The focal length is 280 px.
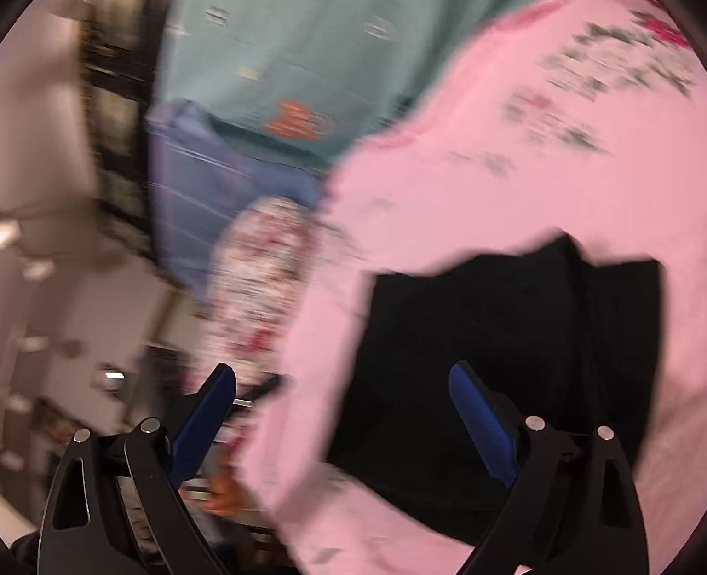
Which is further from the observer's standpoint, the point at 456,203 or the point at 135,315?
the point at 135,315

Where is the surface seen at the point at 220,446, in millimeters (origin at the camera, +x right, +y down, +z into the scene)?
(-150, 181, 261)

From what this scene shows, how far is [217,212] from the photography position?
0.992 m

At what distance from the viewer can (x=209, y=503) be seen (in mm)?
229

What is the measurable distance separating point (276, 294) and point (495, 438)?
69.8cm

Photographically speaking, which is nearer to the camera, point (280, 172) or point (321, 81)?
point (321, 81)

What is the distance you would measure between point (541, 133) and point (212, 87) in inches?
28.37

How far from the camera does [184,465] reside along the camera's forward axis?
0.207 ft

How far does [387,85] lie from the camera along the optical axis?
1.602 ft

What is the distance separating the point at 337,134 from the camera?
2.115 feet

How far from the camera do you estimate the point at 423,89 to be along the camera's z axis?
465 millimetres

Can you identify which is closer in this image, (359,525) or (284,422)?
(359,525)

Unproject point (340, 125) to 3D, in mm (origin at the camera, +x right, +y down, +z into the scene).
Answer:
(-30, -393, 613)

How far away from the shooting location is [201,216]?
1026mm

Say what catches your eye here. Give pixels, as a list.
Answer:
- pants [510, 356]

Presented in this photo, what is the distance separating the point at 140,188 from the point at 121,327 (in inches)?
64.90

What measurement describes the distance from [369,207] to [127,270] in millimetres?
2603

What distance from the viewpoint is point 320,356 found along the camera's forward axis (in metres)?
0.488
